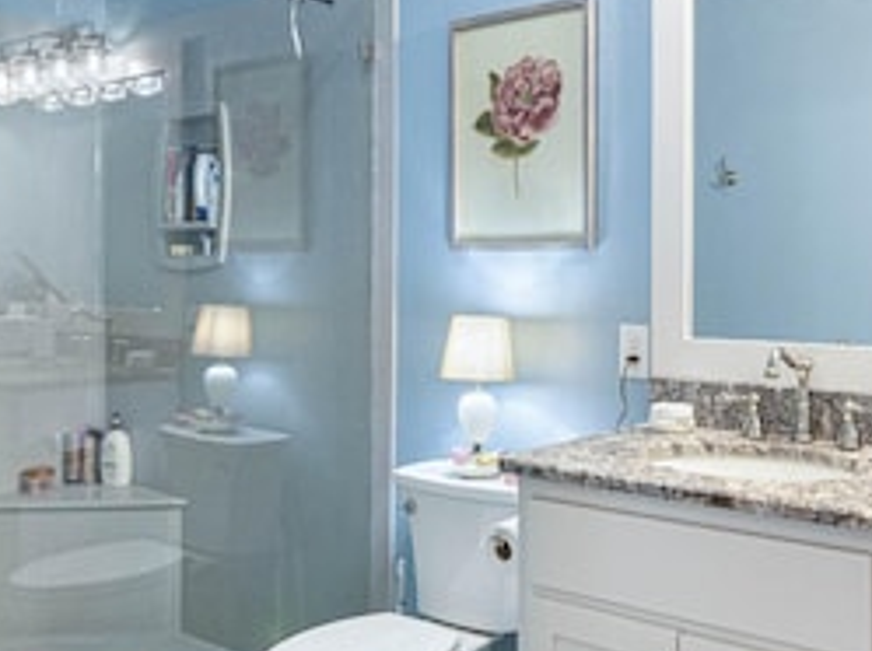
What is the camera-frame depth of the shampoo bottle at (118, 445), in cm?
284.4
